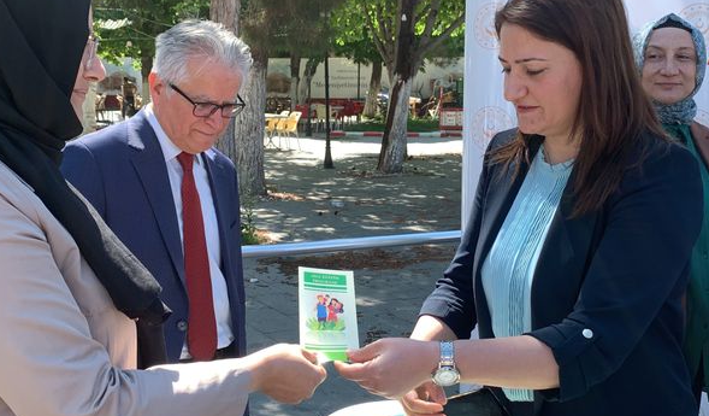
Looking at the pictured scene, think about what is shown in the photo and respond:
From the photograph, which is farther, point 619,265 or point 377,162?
point 377,162

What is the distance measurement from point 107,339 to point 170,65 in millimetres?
1392

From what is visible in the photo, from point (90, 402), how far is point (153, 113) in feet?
5.22

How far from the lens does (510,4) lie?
1.97 meters

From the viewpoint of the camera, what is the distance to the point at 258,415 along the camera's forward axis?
524 centimetres

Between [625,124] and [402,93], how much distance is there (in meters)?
14.5

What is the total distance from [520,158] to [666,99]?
1203mm

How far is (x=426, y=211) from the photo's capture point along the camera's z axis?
43.3 ft

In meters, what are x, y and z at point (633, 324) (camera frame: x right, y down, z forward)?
(0.62, 0.26, 1.78)

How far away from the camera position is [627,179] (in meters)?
1.86

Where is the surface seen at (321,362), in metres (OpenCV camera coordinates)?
(-0.08, 0.37, 1.93)

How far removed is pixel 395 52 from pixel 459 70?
37.5m

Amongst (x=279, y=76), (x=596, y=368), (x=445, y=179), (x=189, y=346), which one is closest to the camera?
(x=596, y=368)

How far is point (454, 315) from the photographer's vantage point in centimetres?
230

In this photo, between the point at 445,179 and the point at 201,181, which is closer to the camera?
the point at 201,181

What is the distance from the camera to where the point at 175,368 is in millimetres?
1597

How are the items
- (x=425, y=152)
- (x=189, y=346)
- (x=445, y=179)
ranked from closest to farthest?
1. (x=189, y=346)
2. (x=445, y=179)
3. (x=425, y=152)

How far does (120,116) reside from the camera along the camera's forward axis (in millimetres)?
32143

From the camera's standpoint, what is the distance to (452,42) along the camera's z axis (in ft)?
87.2

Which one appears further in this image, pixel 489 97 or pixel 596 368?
pixel 489 97

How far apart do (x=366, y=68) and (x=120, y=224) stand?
49.9 metres

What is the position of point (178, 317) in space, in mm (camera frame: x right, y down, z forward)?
(-558, 349, 2596)

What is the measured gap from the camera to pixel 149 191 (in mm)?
2638
